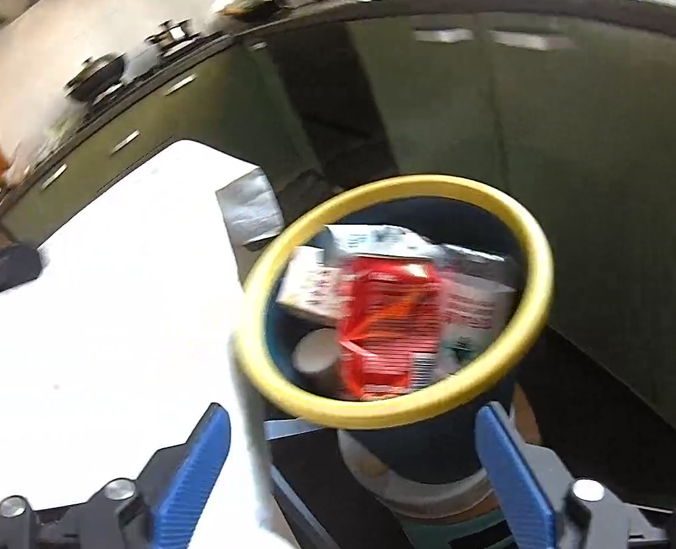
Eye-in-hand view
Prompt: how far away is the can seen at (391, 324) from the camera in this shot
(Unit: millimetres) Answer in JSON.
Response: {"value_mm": 257}

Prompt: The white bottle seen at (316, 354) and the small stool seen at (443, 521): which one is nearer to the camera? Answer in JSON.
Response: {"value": "white bottle"}

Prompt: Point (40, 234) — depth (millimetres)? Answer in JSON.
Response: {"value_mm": 1388}

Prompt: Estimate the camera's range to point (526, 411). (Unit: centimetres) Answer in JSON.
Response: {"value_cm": 47.0}

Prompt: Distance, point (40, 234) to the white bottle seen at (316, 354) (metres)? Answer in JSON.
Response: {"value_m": 1.672}

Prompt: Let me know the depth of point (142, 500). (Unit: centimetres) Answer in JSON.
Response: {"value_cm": 6.8}

